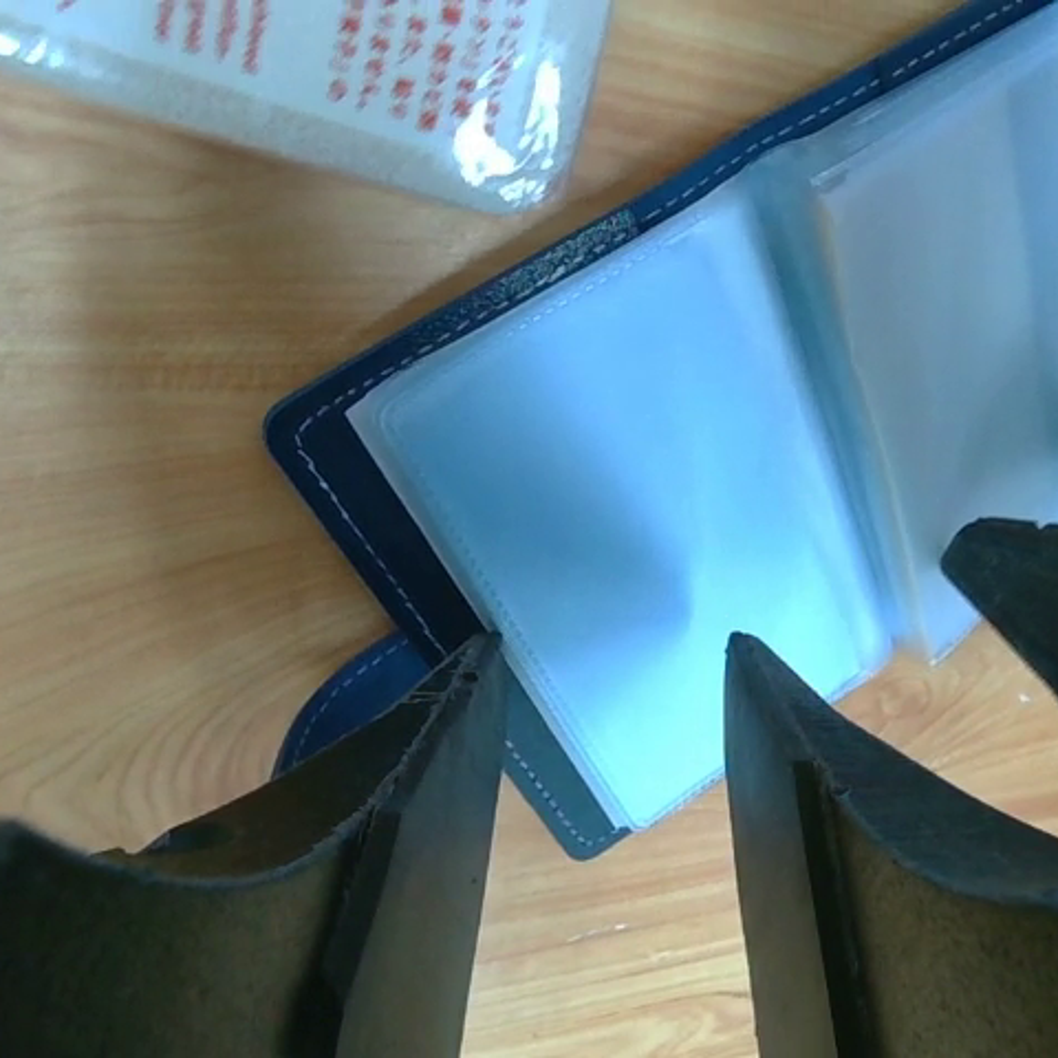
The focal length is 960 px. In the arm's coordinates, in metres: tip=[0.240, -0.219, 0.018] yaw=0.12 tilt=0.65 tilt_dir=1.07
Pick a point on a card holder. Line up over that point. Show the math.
Card holder: pixel (668, 452)
Spot straight below the gripper: (595, 634)
Offset right in the picture ≈ 0.012 m
Offset up in the picture ≈ 0.029 m
Picture right, in the arm's axes = (cos(yaw), sin(yaw)) = (cos(0.12), sin(0.12)) = (0.993, 0.120)
Picture up, in the arm's axes = (-sin(yaw), cos(yaw)) = (-0.120, 0.993)
Move = offset right × picture right + offset up × picture up = 0.012 × (0.993, 0.120) + 0.029 × (-0.120, 0.993) = (0.008, 0.030) m
Goal = tip + move = (0.240, -0.219) + (0.008, 0.030) = (0.248, -0.189) m
Distance to move = √(0.008² + 0.030²) = 0.031 m
Lined up before moving (within 0.02 m)? 0.031 ≥ 0.02, so no
